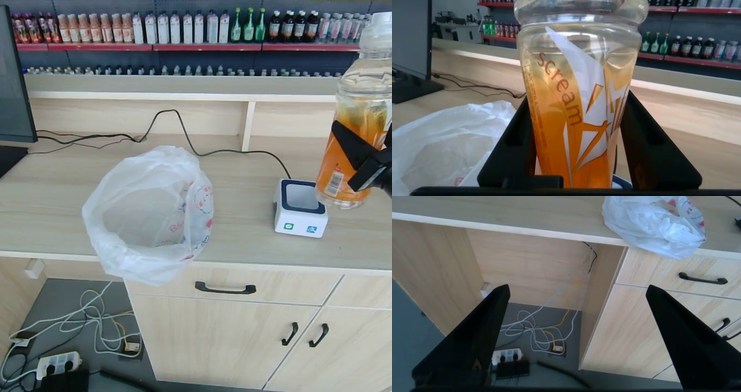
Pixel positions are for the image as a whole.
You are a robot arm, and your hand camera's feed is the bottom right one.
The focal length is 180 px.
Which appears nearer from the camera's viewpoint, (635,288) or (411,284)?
(635,288)

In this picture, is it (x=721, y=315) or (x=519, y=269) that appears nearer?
(x=721, y=315)

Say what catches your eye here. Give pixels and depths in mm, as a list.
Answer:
- bag (655, 223): 362 mm

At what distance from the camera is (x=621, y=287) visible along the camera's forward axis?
1.818 ft

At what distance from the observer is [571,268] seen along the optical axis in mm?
1110

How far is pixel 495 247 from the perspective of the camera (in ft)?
3.413

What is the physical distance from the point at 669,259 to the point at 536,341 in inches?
39.06

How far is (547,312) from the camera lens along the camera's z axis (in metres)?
1.385

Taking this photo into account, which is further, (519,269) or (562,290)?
(562,290)

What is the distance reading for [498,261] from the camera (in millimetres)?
1115

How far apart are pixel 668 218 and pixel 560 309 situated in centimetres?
111.4

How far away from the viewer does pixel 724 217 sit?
21.48 inches

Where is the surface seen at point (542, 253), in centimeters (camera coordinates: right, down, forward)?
(-12.8, -25.3, 104.7)

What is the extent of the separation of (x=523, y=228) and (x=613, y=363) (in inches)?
33.19

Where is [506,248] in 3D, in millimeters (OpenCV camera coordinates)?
(-337, -283, 1038)

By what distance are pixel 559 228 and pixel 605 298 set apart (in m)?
0.293

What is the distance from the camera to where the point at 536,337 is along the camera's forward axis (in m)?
1.260

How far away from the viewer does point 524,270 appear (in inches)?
45.60
